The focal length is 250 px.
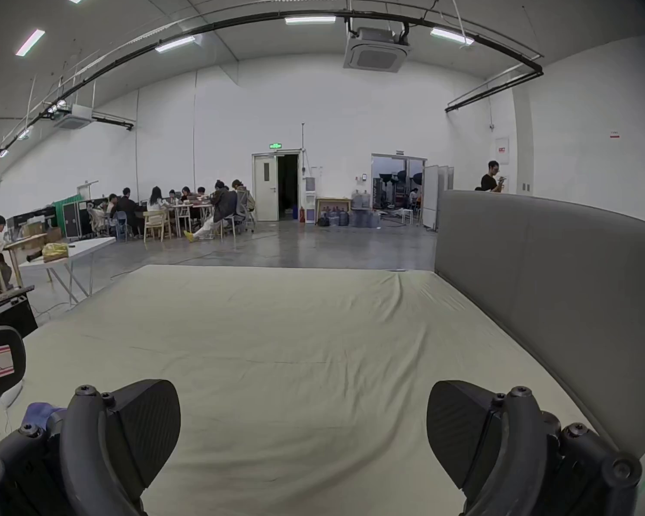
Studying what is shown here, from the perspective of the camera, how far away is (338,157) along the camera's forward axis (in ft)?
22.19

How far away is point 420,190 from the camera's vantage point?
7433mm

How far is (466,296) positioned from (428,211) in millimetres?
6270

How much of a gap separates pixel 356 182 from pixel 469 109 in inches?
184.76

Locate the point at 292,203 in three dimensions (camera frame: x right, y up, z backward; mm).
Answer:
(-939, 1703, -7532)

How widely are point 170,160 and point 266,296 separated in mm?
8023

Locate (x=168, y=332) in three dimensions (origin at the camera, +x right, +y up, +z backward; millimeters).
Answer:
(-544, -265, -730)

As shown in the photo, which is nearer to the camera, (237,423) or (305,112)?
(237,423)

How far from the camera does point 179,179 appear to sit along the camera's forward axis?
22.329 ft

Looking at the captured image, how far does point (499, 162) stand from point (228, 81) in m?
8.77

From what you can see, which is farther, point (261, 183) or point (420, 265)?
point (261, 183)

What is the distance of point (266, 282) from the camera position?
123.7 cm

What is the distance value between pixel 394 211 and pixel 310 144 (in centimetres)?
331.4

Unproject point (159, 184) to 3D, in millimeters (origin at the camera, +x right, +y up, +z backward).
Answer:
(-5426, 2537, -6821)

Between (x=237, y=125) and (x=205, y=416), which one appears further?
(x=237, y=125)

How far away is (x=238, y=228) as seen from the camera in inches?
213.34

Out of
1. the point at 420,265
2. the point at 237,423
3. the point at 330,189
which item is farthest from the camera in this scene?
the point at 330,189

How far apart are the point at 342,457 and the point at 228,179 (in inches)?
301.26

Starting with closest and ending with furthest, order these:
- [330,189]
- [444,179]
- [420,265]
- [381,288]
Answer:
[381,288] → [420,265] → [444,179] → [330,189]

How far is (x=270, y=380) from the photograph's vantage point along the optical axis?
1.890ft

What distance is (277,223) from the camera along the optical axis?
279.40 inches

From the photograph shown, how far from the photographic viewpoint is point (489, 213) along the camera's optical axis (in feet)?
2.96

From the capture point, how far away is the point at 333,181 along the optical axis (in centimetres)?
694.9
